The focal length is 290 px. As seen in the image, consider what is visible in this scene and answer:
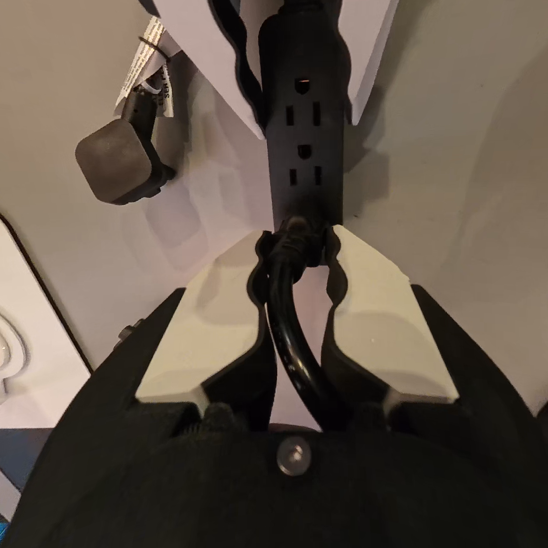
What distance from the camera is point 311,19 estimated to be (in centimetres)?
11.3

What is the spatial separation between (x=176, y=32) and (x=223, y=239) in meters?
0.114

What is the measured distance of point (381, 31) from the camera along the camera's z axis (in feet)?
0.297

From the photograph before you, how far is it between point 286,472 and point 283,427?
0.241 meters

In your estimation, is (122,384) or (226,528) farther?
(122,384)

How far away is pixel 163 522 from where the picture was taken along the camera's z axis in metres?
0.046

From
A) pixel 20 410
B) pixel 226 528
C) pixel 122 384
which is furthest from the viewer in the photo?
pixel 20 410

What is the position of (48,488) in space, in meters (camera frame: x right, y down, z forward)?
(-0.038, 0.036, 0.054)

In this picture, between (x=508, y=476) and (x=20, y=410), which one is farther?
(x=20, y=410)

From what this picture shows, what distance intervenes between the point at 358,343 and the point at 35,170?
23.2 cm

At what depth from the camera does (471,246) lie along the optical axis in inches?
6.51

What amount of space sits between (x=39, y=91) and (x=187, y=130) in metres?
0.090

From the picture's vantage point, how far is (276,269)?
0.104 meters

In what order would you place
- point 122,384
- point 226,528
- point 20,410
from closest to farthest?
point 226,528
point 122,384
point 20,410

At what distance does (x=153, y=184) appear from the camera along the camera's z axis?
14.6 centimetres

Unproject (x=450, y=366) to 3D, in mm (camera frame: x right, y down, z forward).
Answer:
(42, 22, 66)

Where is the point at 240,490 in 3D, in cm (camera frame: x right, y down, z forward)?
(-0.5, 3.4, 4.8)

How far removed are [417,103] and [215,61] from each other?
10.3cm

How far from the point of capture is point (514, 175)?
14.4 cm

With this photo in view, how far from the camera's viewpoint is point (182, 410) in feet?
0.209

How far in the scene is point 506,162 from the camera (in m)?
0.142

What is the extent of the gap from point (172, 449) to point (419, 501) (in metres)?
0.041

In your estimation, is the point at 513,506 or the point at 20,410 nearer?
the point at 513,506
